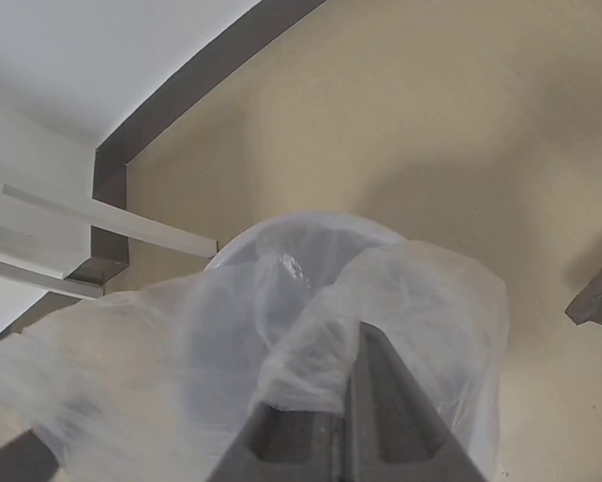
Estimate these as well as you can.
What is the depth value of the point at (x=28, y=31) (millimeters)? 481 millimeters
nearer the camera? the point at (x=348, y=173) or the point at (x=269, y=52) The point at (x=348, y=173)
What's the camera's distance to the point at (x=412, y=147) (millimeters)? 454 millimeters
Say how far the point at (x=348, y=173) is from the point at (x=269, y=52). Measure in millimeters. 363 millimeters
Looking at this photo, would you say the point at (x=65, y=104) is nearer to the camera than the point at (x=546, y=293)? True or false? False
